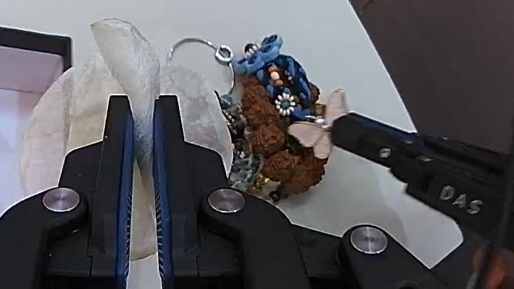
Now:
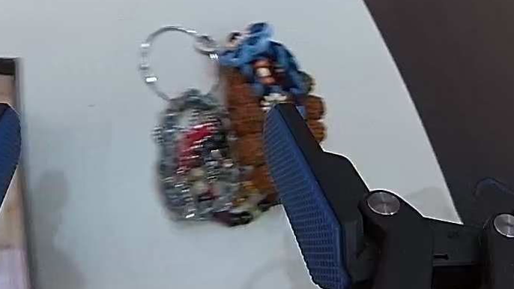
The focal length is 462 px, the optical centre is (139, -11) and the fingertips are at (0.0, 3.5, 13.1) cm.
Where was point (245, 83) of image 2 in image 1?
[259, 85]
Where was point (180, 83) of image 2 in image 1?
[202, 86]
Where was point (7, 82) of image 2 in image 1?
[57, 62]
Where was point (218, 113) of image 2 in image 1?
[234, 111]
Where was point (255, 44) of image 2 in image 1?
[267, 52]
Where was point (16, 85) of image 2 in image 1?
[66, 65]
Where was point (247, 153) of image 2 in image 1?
[258, 144]
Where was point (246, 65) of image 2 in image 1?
[260, 71]
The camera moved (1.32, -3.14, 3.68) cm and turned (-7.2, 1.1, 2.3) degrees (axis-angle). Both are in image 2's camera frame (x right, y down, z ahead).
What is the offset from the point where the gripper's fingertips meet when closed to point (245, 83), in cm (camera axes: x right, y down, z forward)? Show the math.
In image 1: (259, 85)
Lens distortion: small
With the camera's turn undone = (259, 85) rotated by (7.2, -1.1, -2.3) degrees = (250, 21)
Parallax in y = 21 - 83 = -62 px
Pixels from centre = 21 - (-11) = 32 px
Depth = (focal length * move down - pixels from centre * move ahead) / parallax = (462 * (-3.14) - 32 * 3.68) / (-62) = (-1450.68 - 117.76) / (-62) = -1568.44 / (-62) = 25.3 cm
Right of the camera ~ 6.0 cm
Down from the camera ~ 5.3 cm
From the fingertips = (right, down, depth) - fingertips = (6.0, 5.3, 25.3) - (0.0, 3.5, 13.1) = (6.0, 1.8, 12.2) cm
Between the fingers? no
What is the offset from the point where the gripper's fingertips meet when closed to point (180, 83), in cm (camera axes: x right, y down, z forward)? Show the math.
In image 1: (202, 86)
Lens distortion: small
With the camera's turn undone = (202, 86) rotated by (7.2, -1.1, -2.3) degrees = (195, 24)
Parallax in y = 24 - 83 = -59 px
Pixels from centre = 24 - (-11) = 35 px
Depth = (focal length * move down - pixels from centre * move ahead) / parallax = (462 * (-3.14) - 35 * 3.68) / (-59) = (-1450.68 - 128.8) / (-59) = -1579.48 / (-59) = 26.8 cm
Right of the camera = (x - centre x) * depth / focal length = (180 - 139) * 26.8 / 462 = 2.4 cm
Down from the camera = (y - centre y) * depth / focal length = (83 - (-11)) * 26.8 / 462 = 5.5 cm
From the fingertips = (right, down, depth) - fingertips = (2.4, 5.5, 26.8) - (0.0, 3.5, 13.1) = (2.4, 2.0, 13.7) cm
Between the fingers? no
